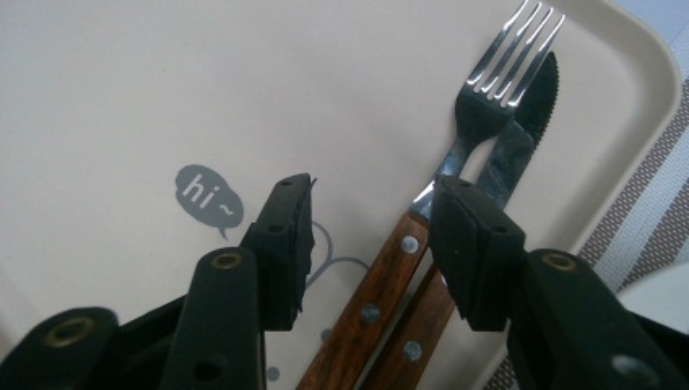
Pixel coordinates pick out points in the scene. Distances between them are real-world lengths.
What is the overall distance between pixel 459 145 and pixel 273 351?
0.10 metres

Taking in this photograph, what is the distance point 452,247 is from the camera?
8.0cm

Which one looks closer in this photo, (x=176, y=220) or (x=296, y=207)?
(x=296, y=207)

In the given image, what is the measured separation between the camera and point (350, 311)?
116 mm

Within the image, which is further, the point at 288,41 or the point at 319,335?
the point at 288,41

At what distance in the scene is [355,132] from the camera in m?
0.14

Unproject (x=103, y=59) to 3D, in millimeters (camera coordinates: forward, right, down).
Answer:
(150, -103, -58)

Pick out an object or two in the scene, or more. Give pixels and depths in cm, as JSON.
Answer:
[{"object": "knife", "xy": [532, 98], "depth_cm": 14.9}, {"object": "fork", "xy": [486, 90], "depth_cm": 15.0}]

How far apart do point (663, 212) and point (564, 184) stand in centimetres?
4.5

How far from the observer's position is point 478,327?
7.1 cm

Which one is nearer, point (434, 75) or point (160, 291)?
point (160, 291)

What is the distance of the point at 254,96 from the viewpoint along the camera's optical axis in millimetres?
147

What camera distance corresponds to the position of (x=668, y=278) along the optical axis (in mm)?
98

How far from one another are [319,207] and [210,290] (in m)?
0.07

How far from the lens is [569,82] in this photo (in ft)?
0.50

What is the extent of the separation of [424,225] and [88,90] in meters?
0.15

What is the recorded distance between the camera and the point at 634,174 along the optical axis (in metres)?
0.15

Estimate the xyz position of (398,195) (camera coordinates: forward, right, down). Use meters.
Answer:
(0.136, 0.021, 0.000)
